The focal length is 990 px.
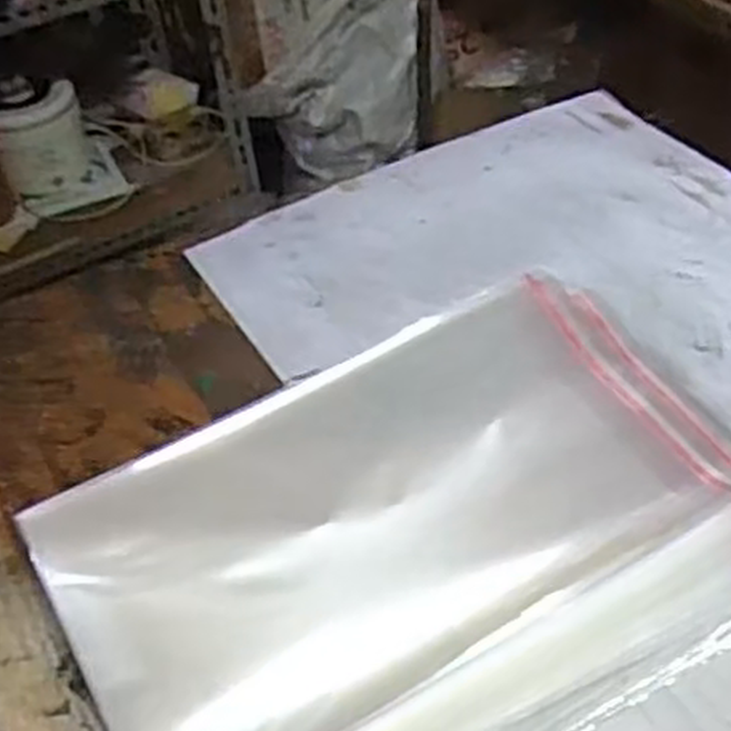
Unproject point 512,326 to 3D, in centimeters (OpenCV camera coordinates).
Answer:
(10.3, -2.7, 69.6)

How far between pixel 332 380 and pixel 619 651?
0.271m

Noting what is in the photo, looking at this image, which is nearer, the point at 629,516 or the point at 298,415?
the point at 629,516

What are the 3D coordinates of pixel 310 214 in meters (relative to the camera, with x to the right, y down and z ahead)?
(-0.049, -0.137, 0.949)

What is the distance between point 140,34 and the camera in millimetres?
2184

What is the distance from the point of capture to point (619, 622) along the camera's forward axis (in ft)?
1.723

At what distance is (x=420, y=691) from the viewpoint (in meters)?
0.503

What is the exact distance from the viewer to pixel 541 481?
617 mm

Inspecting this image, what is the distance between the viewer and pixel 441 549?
1.937 feet

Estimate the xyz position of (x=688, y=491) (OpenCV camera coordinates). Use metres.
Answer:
(0.195, 0.075, 0.580)

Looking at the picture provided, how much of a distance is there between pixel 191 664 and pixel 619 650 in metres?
0.238

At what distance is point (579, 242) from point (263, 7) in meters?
1.240

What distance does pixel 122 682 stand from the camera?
54.5cm

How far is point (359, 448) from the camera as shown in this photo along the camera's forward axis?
646 millimetres

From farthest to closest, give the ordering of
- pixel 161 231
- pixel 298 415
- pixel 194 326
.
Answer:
1. pixel 161 231
2. pixel 194 326
3. pixel 298 415

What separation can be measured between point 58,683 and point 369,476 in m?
0.233

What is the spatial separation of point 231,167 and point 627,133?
3.055 ft

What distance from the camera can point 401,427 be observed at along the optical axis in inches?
25.75

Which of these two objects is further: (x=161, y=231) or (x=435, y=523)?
(x=161, y=231)

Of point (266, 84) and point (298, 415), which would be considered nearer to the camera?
point (298, 415)

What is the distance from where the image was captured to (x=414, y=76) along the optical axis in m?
2.163

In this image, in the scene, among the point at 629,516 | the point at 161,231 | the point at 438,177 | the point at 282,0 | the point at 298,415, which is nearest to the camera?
the point at 629,516

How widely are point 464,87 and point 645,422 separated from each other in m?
1.725
